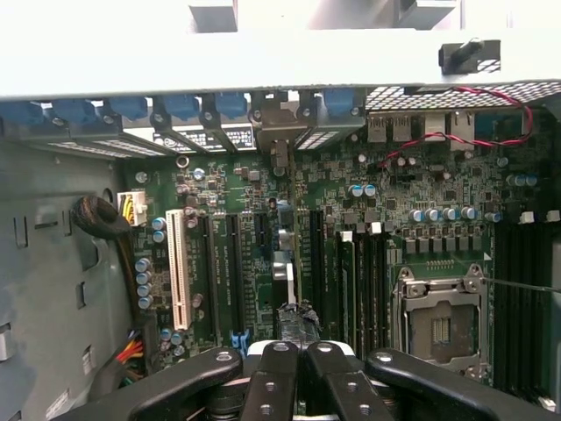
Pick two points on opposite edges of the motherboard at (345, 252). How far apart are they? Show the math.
Physical size ≈ 27.4 cm
Edges: (136, 259), (496, 247)
Size in the image = √((496 − 136)² + (259 − 247)²) = 360 px
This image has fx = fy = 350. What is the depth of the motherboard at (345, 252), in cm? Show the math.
Distance from the camera = focal length × physical size / size in the image = 350 × 27.4 / 360 = 26.6 cm
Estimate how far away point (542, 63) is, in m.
0.106
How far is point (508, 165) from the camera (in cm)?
26.0
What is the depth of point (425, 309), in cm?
26.4
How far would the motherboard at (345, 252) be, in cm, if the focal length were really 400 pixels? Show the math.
Distance from the camera = focal length × physical size / size in the image = 400 × 27.4 / 360 = 30.4 cm
